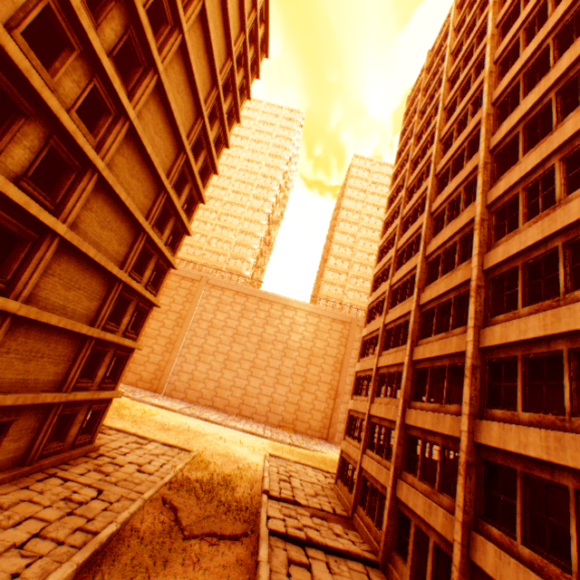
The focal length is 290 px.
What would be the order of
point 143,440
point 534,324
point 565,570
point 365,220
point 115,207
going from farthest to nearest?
point 365,220 → point 143,440 → point 115,207 → point 534,324 → point 565,570

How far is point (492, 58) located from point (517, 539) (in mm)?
20443

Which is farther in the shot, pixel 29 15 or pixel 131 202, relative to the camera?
pixel 131 202

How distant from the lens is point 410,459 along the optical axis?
527 inches

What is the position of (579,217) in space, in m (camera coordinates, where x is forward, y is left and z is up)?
(7.58, -7.57, 1.88)

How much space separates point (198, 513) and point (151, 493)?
111 inches

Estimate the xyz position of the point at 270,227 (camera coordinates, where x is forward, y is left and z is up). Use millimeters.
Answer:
(68875, 4628, 14959)

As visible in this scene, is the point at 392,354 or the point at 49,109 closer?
the point at 49,109

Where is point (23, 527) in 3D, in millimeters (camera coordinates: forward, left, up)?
(9297, 8556, -7626)

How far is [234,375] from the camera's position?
4256 centimetres

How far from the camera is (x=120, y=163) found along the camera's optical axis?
43.7 feet

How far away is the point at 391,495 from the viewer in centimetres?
1288

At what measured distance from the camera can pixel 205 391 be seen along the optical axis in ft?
137

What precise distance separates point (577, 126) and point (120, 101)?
16007 mm

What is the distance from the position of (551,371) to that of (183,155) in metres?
21.2

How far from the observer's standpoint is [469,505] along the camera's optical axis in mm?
8562

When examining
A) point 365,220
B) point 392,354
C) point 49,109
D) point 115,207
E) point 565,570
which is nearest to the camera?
point 565,570

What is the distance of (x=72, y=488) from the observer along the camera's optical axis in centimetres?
1238

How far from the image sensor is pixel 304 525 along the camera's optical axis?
546 inches

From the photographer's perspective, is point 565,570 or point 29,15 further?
point 29,15

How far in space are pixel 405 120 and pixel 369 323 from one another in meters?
23.5

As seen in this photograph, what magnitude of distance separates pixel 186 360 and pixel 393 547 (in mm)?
36429

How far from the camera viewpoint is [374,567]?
12008 millimetres
